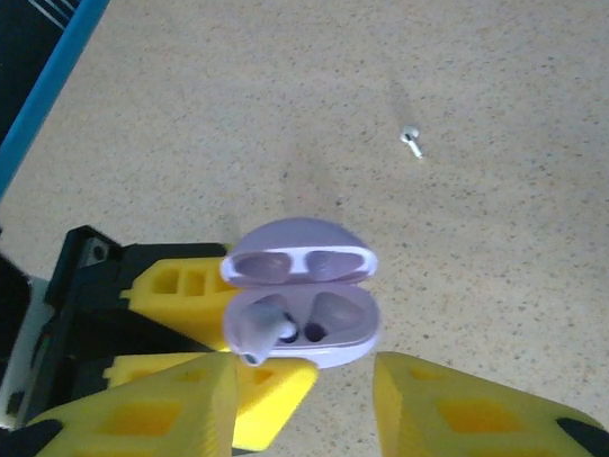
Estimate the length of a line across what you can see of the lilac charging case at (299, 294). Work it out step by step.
True size ≈ 4.2 cm
Opposite edges: (296, 218), (302, 356)
Apparent size = √((302 − 296)² + (356 − 218)²) = 138 px
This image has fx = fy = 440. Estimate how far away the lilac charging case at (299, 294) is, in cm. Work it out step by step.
Distance = focal length × true size / apparent size = 440 × 4.2 / 138 = 13.4 cm
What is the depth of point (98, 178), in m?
0.529
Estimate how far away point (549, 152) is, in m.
0.350
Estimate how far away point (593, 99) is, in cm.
35.3
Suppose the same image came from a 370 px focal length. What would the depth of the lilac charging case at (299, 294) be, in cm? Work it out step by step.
Distance = focal length × true size / apparent size = 370 × 4.2 / 138 = 11.3 cm
